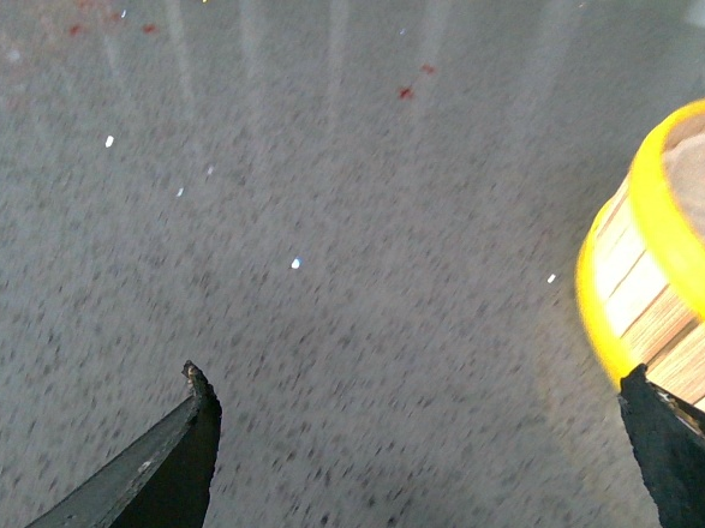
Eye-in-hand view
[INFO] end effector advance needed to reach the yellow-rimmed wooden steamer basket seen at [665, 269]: 7.5 centimeters
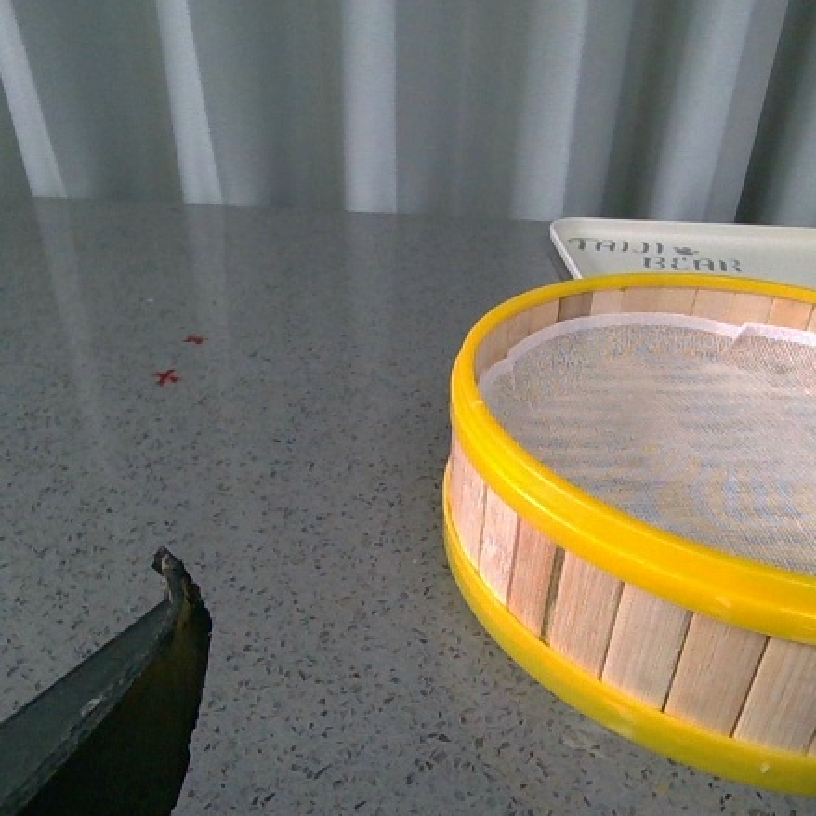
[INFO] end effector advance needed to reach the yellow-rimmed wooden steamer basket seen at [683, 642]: 6.0 centimeters
